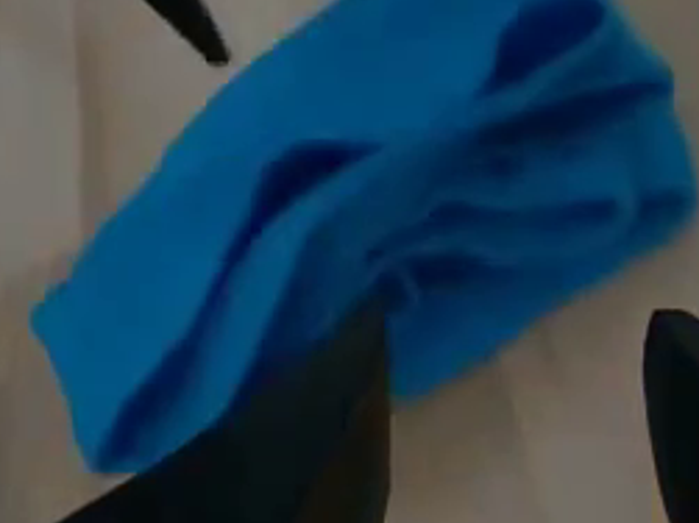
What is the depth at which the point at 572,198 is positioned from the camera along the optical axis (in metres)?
0.230

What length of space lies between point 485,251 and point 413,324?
0.090ft

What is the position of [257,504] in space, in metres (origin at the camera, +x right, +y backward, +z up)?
(-0.006, -0.063, -0.016)

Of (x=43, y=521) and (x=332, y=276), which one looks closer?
(x=332, y=276)

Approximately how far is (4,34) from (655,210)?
329mm

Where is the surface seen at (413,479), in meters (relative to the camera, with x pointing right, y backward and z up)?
(0.018, -0.245, -0.058)

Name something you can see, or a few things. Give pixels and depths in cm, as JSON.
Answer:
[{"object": "blue garment", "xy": [485, 254], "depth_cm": 23.2}]

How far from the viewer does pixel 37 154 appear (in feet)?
1.260

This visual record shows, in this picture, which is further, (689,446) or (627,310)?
(627,310)

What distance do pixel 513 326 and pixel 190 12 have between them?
117mm

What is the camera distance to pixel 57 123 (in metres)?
0.386

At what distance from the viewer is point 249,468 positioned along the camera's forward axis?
6.8cm

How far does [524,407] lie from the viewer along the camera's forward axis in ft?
0.781

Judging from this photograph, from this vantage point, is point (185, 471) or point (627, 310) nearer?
point (185, 471)

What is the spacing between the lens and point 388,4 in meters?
0.260

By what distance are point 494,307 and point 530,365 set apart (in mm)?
18

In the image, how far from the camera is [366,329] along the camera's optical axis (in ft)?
0.320

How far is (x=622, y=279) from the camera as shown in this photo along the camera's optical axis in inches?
9.39
